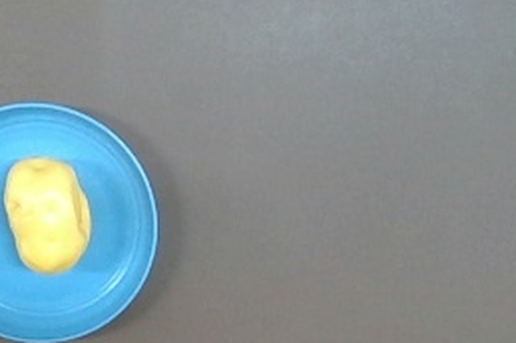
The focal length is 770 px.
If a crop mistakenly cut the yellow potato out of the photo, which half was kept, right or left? right
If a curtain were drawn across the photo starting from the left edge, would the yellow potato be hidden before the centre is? yes
